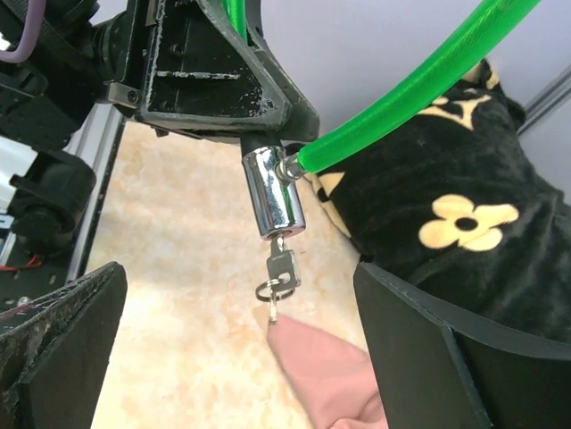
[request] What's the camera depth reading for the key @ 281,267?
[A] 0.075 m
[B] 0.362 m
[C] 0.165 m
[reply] [C] 0.165 m
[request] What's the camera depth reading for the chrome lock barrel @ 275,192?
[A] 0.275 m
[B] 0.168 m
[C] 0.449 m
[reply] [B] 0.168 m
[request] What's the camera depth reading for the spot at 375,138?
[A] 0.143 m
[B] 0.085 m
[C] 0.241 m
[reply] [A] 0.143 m
